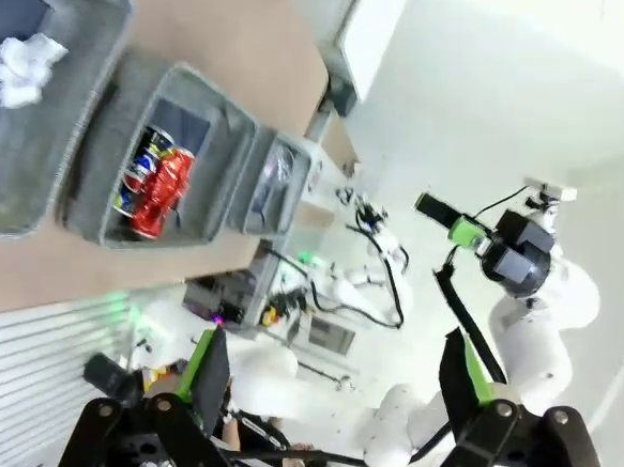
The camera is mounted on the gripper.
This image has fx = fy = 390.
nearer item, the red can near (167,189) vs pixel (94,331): The red can near (167,189).
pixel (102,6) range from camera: 26.2cm.
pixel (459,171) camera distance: 329.2cm.
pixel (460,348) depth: 12.3cm.
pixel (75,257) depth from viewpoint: 42.7cm.
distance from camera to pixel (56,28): 26.0cm.
